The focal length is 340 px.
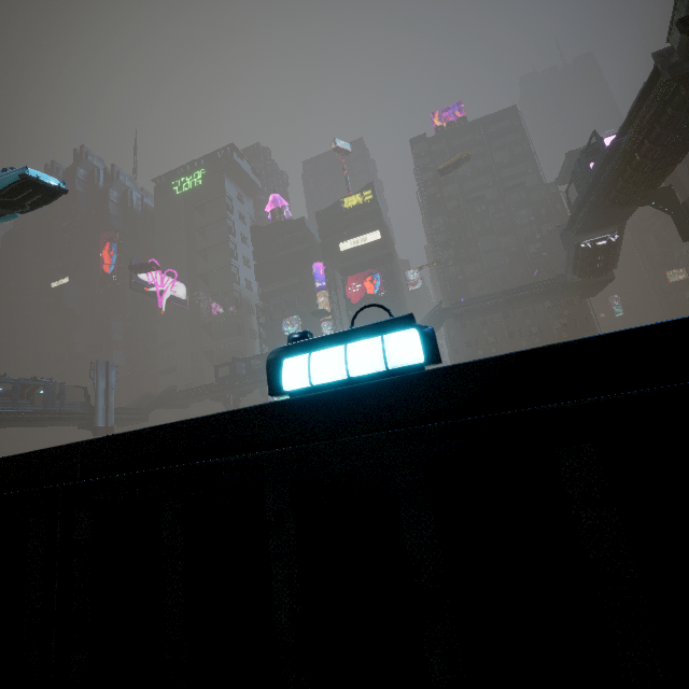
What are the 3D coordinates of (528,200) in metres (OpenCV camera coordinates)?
(28.07, -21.98, 52.69)

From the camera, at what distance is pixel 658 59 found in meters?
18.3

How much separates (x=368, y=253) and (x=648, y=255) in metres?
67.2

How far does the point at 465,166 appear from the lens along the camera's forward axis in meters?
58.6

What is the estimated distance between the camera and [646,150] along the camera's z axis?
22672 millimetres

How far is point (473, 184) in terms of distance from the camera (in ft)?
192

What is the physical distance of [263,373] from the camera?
168 ft

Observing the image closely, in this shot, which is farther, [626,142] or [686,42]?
[626,142]

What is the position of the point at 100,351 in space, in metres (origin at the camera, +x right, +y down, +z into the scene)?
(-55.56, 1.59, 78.50)

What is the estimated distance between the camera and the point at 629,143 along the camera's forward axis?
2319 centimetres

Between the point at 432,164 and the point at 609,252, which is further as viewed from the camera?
the point at 432,164

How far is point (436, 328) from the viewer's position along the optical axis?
47.8m

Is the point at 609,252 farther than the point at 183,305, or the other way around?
the point at 183,305

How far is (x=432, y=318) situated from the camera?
4519 centimetres

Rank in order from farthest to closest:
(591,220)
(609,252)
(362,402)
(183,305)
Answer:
(183,305)
(609,252)
(591,220)
(362,402)

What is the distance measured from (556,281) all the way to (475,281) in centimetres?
1470

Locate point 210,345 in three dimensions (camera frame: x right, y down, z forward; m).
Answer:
(-28.45, 0.11, 73.12)

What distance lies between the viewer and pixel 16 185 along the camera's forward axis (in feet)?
43.0

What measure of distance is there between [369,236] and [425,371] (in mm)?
61402

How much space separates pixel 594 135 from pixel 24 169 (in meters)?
35.3

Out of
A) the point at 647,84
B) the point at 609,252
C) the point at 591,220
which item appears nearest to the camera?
the point at 647,84

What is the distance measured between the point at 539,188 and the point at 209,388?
60.2m

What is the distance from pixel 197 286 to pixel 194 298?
279 cm
